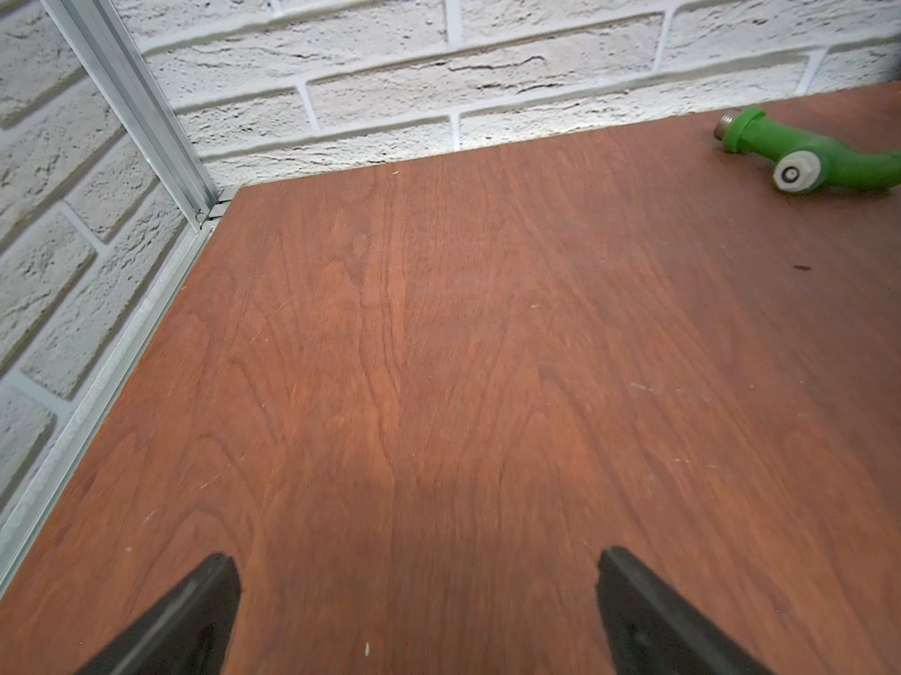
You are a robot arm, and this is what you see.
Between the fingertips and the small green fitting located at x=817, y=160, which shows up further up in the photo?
The small green fitting located at x=817, y=160.
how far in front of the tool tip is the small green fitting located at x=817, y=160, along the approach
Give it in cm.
19.3cm.
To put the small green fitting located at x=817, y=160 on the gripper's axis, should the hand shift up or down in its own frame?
Up.
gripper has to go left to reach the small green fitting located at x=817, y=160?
No.
